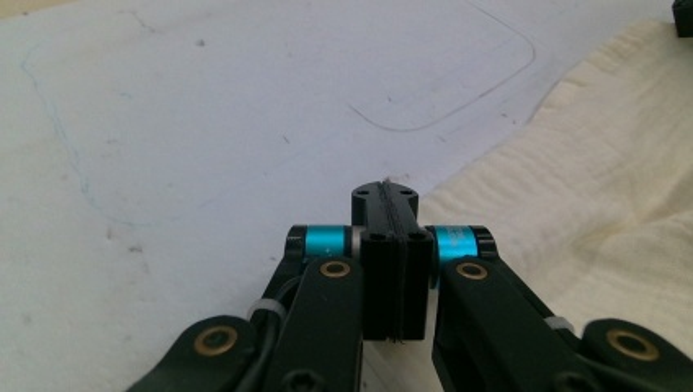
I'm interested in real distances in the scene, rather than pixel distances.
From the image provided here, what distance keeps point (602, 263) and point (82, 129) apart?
0.256 meters

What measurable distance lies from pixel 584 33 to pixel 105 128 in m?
0.317

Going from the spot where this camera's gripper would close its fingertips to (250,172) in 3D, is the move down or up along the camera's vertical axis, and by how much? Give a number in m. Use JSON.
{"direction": "up", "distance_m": 0.019}

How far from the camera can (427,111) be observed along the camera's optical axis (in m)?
0.200

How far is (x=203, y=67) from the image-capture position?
0.698ft

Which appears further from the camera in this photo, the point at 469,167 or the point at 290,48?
the point at 290,48

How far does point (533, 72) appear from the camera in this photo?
226 mm

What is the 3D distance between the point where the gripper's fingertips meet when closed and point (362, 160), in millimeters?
70

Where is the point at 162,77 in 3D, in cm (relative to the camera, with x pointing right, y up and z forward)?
(-10.8, 7.0, 20.7)

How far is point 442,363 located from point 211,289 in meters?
0.097

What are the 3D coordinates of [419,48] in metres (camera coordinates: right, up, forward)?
(0.048, 0.098, 0.234)

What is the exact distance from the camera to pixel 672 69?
0.736 ft

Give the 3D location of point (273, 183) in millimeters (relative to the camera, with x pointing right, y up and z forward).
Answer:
(-35, 6, 168)

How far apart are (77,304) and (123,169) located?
0.213ft

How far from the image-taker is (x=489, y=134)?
0.632 feet

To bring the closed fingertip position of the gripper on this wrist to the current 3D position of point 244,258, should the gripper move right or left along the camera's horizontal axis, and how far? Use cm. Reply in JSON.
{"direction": "left", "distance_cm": 5.2}

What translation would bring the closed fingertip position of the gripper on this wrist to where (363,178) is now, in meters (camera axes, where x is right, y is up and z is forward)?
(-0.001, 0.016, 0.059)

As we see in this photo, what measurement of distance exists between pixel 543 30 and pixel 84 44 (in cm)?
30.9

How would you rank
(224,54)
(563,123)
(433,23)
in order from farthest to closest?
(433,23), (224,54), (563,123)

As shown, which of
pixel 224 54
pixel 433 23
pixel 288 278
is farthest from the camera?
pixel 433 23

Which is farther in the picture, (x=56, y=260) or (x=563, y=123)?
(x=563, y=123)

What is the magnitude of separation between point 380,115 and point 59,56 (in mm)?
197

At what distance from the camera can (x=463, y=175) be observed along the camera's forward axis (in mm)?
175

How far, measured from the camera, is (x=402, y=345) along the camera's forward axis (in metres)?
0.114

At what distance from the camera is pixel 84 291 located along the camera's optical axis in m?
0.136

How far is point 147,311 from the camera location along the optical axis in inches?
5.24

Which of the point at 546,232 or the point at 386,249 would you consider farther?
the point at 546,232
